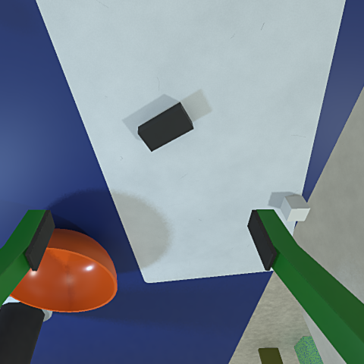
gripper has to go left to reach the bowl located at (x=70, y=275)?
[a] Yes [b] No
[a] Yes

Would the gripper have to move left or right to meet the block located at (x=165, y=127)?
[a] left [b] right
[b] right

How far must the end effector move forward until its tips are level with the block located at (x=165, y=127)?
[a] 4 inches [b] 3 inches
[a] 4 inches

